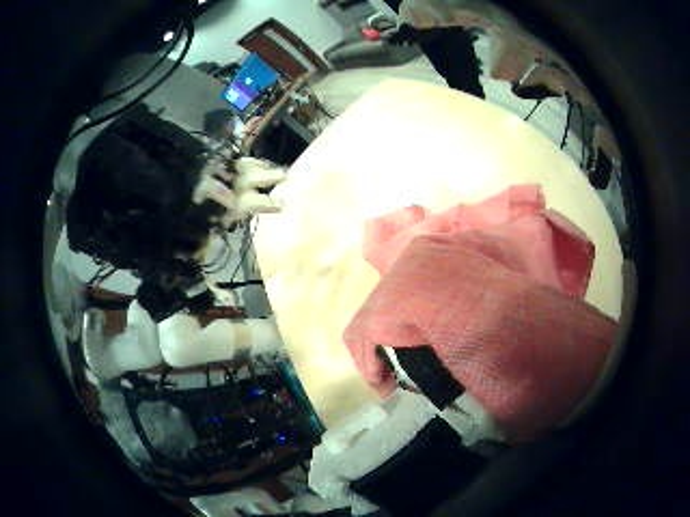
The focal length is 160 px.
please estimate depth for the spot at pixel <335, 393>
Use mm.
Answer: 257 mm
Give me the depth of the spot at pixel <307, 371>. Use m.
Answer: 0.304 m
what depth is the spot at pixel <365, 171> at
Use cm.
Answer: 32.5 cm
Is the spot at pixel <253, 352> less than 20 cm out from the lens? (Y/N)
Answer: N
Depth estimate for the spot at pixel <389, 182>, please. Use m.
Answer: 0.287 m
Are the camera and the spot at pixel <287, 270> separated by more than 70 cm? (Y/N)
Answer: N
